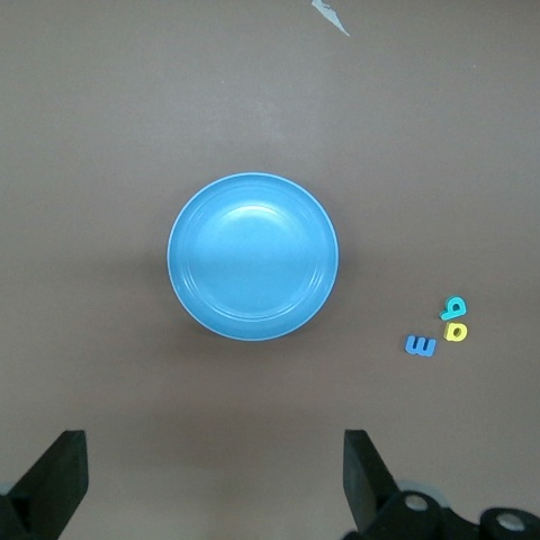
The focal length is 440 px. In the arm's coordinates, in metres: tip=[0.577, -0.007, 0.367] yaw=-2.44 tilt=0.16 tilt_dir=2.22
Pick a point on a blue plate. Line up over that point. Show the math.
Blue plate: at (253, 255)
Spot straight below the gripper: (238, 253)
Gap right in the image ≈ 0.019 m
Gap up in the image ≈ -0.004 m
Image right, in the arm's axes = (cos(yaw), sin(yaw)) = (cos(-2.44), sin(-2.44)) = (-0.764, -0.645)
Image up, in the arm's axes = (-sin(yaw), cos(yaw)) = (0.645, -0.764)
Move = gap right × image right + gap up × image up = 0.019 × (-0.764, -0.645) + (-0.004) × (0.645, -0.764) = (-0.017, -0.009) m
Target = tip + move = (0.577, -0.007) + (-0.017, -0.009) = (0.560, -0.016) m
Length of the move = √((-0.017)² + (-0.009)²) = 0.019 m
Lined up to begin with (within 0.02 m)? 0.019 < 0.02, so yes
